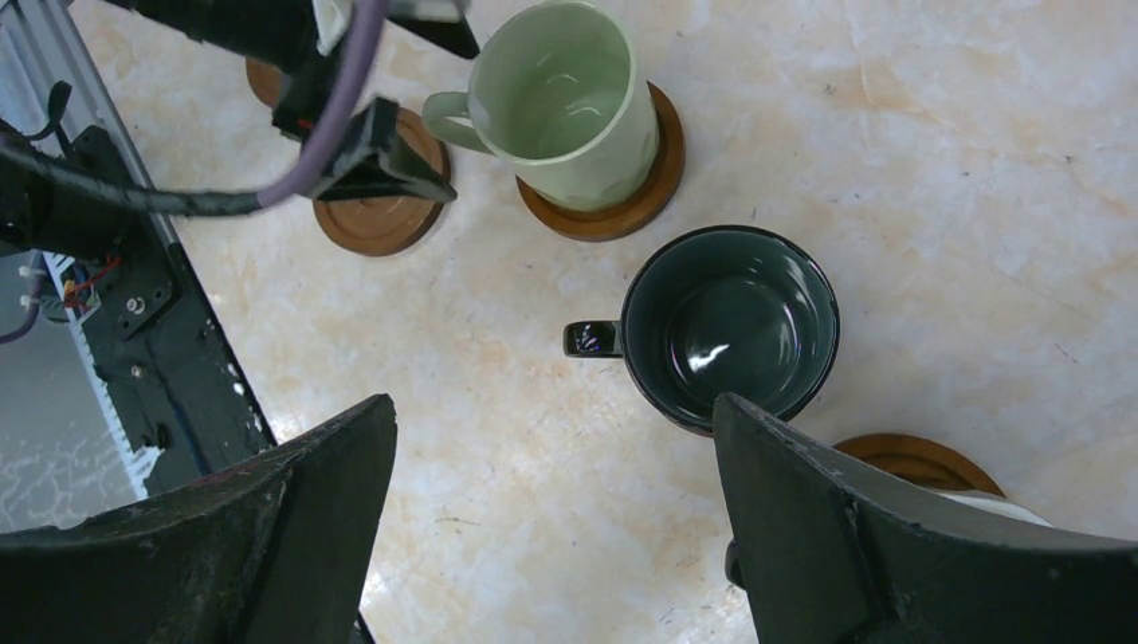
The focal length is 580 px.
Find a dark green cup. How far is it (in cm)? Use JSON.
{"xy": [725, 329], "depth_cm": 32.2}
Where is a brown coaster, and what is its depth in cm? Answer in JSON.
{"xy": [613, 222], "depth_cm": 35.5}
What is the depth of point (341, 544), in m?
0.109
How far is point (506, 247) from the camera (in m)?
0.388
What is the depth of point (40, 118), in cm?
54.6
